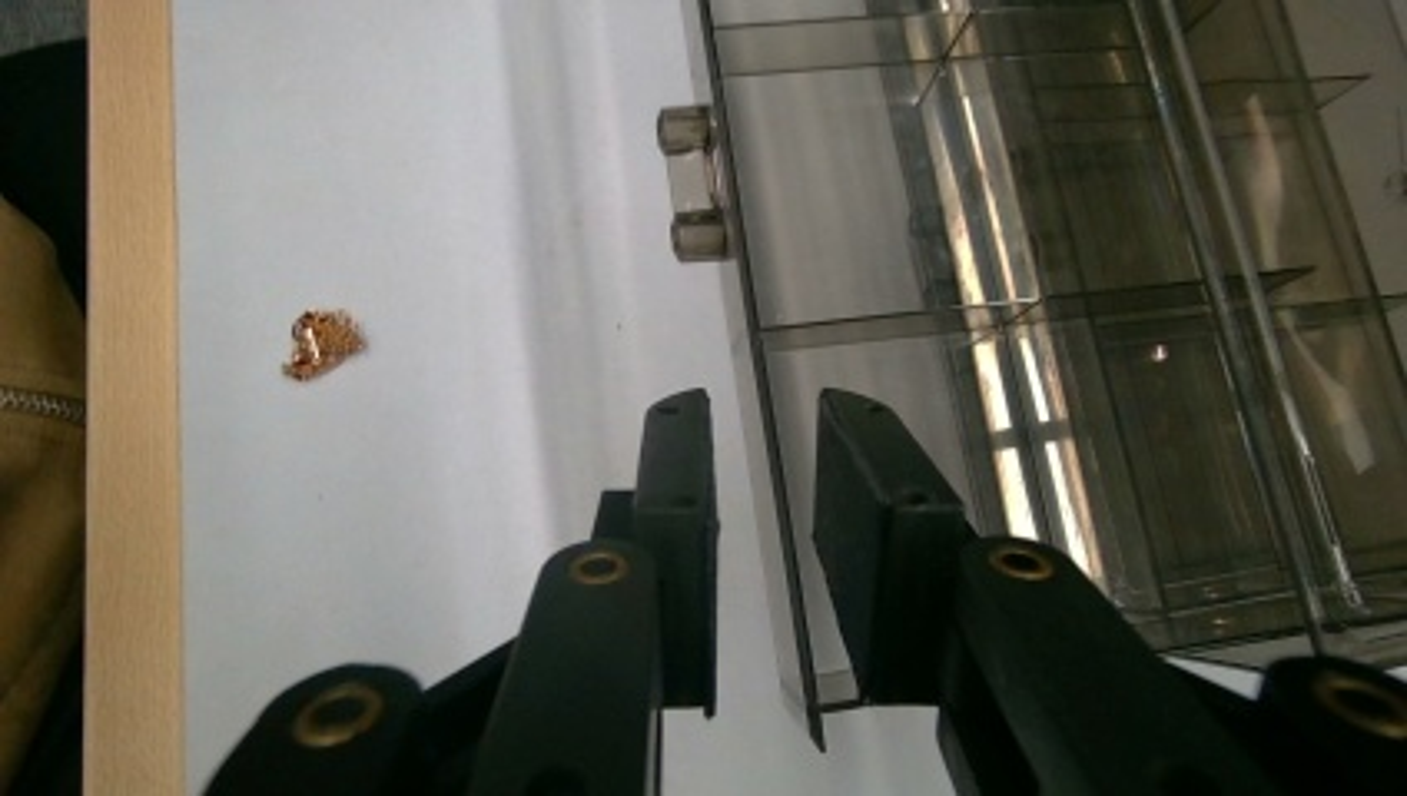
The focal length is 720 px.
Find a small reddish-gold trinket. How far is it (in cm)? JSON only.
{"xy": [330, 339], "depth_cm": 21.3}
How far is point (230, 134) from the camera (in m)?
0.221
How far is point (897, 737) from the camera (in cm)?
21.5
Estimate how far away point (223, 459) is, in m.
0.202
